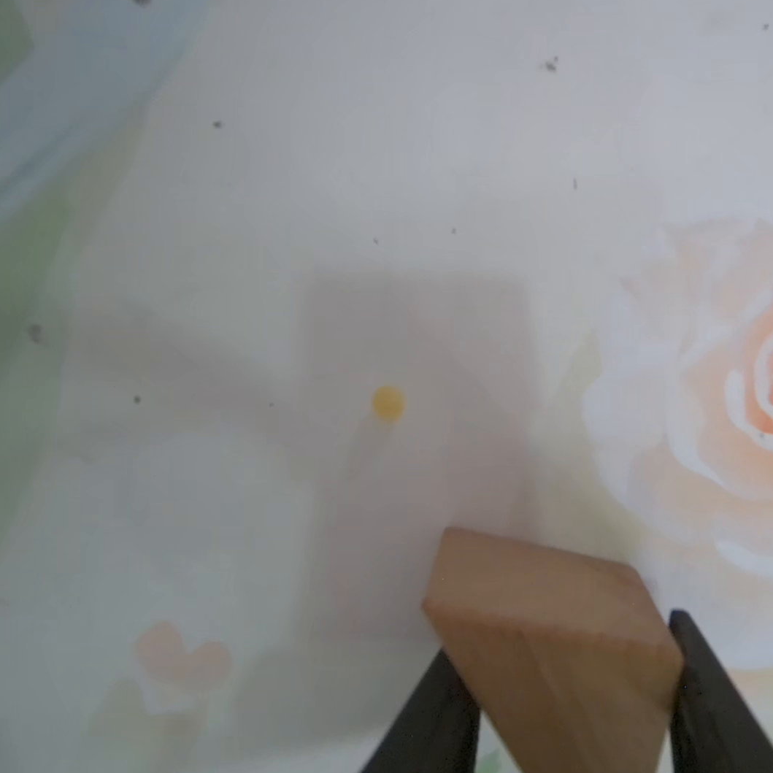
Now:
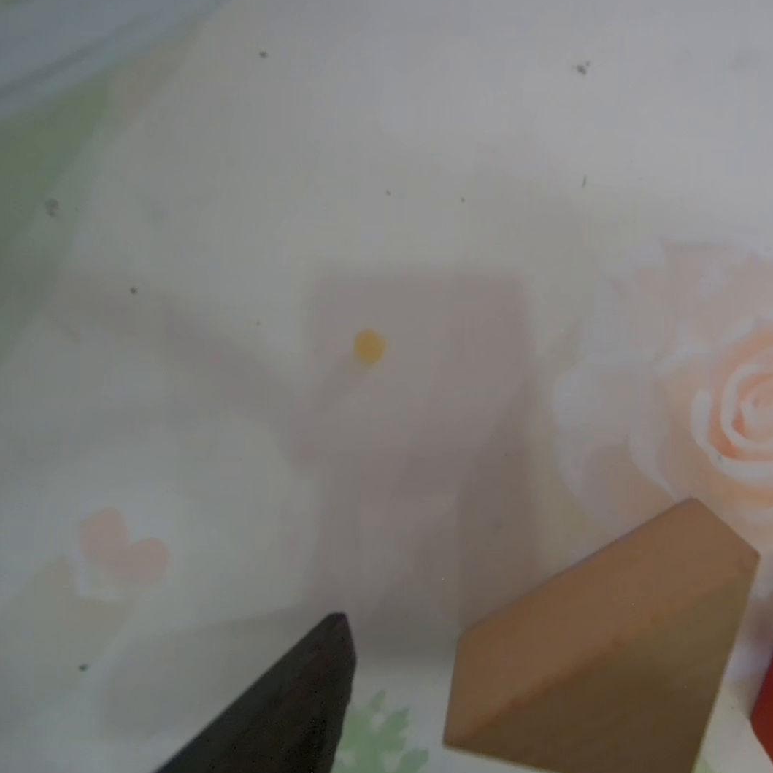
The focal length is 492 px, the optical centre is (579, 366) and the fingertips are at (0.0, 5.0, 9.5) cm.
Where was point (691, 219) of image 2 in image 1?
[691, 198]
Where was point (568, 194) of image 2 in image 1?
[559, 201]
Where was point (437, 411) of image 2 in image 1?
[467, 452]
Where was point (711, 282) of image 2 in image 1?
[723, 260]
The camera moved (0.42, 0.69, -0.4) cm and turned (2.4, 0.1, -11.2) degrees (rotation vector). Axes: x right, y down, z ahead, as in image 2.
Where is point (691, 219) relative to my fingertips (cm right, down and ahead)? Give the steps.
Same point in image 1: (691, 198)
Lens distortion: small
Without the rotation = (691, 198) rotated by (-2.4, -0.1, 11.2) degrees = (717, 245)
Disparity in x = 717 − 691 = 26 px
Pixels from centre = 717 − 579 = 138 px
Depth = (focal length × move right − pixels from centre × move ahead) ÷ disparity = (492 × 0.42 − 138 × (-0.4)) ÷ 26 = (206.64 − (-55.2)) ÷ 26 = 261.84 ÷ 26 = 10.1 cm
Right of the camera ≈ 2.3 cm
Down from the camera ≈ -2.8 cm
From the fingertips = (right, down, depth) − fingertips = (2.3, -2.8, 10.1) − (0.0, 5.0, 9.5) = (2.3, -7.8, 0.6) cm
Between the fingers? no
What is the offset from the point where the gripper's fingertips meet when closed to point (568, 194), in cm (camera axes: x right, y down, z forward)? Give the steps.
Same point in image 1: (559, 201)
Lens distortion: small
Without the rotation = (559, 201) rotated by (-2.4, -0.1, 11.2) degrees = (588, 223)
Disparity in y = 223 − 194 = 29 px
Pixels from centre = 223 − 366 = -143 px
Depth = (focal length × move down − pixels from centre × move ahead) ÷ disparity = (492 × 0.69 − (-143) × (-0.4)) ÷ 29 = (339.48 − 57.2) ÷ 29 = 282.28 ÷ 29 = 9.7 cm
Right of the camera ≈ -0.2 cm
Down from the camera ≈ -3.2 cm
From the fingertips = (right, down, depth) − fingertips = (-0.2, -3.2, 9.7) − (0.0, 5.0, 9.5) = (-0.2, -8.2, 0.2) cm
Between the fingers? no
